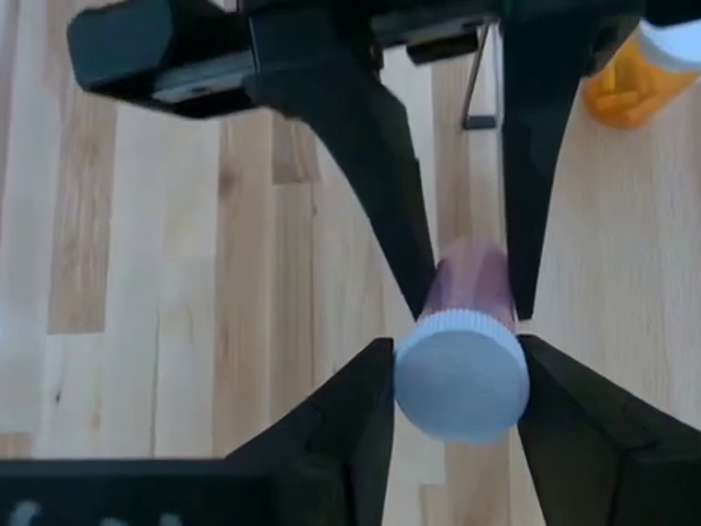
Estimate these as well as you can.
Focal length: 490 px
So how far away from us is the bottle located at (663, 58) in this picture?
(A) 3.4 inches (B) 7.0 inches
(B)

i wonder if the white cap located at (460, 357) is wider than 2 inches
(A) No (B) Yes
(A)

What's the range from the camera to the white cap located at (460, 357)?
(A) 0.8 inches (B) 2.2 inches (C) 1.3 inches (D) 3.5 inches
(D)

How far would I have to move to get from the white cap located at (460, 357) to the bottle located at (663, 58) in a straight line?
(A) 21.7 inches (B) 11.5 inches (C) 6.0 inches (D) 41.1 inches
(C)

